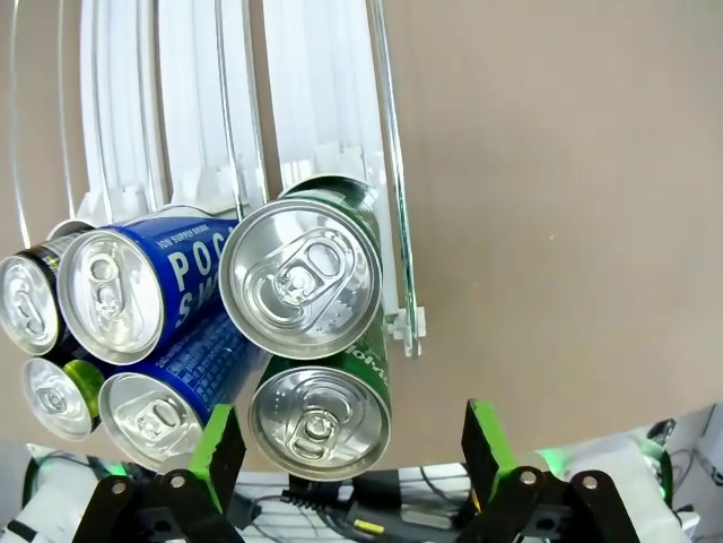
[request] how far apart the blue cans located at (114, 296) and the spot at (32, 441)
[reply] The distance is about 16.2 inches.
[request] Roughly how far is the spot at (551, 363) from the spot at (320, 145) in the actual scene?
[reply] Around 8.9 inches.
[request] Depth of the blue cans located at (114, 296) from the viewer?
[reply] Estimated at 5.0 inches.
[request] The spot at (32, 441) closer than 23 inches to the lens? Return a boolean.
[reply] True
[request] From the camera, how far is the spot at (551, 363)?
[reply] Approximately 11.2 inches.
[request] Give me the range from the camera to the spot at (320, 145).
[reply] It's about 9.5 inches away.
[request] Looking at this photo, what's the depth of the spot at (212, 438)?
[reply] 4.4 inches or so.
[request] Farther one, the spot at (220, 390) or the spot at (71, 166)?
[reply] The spot at (71, 166).
